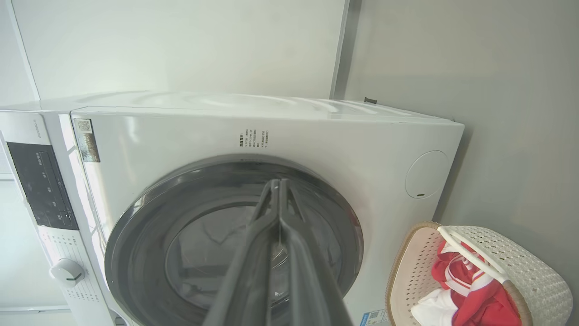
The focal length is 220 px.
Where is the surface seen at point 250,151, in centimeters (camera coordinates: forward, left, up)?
(37.8, 6.7, 5.0)

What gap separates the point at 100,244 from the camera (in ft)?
1.34

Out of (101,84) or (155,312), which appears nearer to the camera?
(155,312)

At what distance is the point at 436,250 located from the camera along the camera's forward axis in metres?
0.44

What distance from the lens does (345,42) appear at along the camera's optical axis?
917mm

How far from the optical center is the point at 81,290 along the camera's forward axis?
46.3 cm

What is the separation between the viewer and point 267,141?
1.241ft

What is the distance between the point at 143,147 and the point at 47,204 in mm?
242

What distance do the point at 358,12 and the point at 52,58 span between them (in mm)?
1141

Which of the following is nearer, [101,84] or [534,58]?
[534,58]

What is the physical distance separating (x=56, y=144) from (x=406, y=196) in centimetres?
65.6

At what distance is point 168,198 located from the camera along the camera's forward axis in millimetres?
361

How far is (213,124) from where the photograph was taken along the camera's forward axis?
352 millimetres

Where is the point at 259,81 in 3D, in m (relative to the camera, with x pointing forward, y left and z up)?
(0.880, 0.120, 0.394)

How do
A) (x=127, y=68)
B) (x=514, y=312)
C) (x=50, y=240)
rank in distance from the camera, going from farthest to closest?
(x=127, y=68) > (x=50, y=240) > (x=514, y=312)

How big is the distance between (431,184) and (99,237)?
2.221ft

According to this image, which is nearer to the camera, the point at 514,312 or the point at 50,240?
the point at 514,312

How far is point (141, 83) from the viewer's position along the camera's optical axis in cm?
80.8

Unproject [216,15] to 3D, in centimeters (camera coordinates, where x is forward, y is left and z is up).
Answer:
(77.1, 25.7, 58.5)

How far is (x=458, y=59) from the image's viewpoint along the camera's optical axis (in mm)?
493

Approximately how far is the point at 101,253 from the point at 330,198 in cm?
45.7

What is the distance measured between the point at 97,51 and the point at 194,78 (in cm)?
32.8

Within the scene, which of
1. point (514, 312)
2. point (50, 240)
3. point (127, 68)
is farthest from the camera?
point (127, 68)
